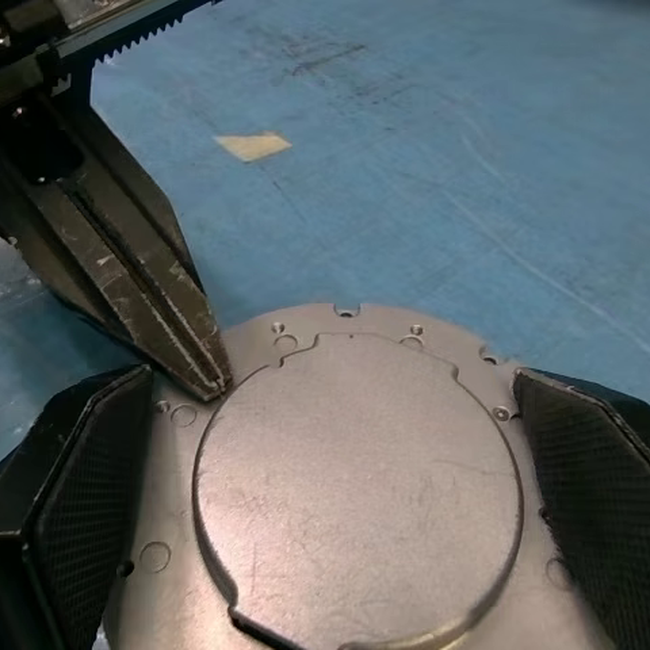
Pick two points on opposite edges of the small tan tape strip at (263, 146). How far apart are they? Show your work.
Physical size ≈ 3.0 cm
Opposite edges: (223, 149), (291, 144)
Size in the image = √((291 − 223)² + (149 − 144)²) = 68 px
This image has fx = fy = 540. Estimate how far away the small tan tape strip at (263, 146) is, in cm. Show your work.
Distance from the camera = focal length × physical size ÷ size in the image = 540 × 3.0 ÷ 68 = 23.8 cm
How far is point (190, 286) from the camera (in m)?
0.107
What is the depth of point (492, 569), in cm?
7.6
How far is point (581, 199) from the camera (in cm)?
20.6
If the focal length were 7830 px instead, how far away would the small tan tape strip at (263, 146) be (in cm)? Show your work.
Distance from the camera = focal length × physical size ÷ size in the image = 7830 × 3.0 ÷ 68 = 345.4 cm
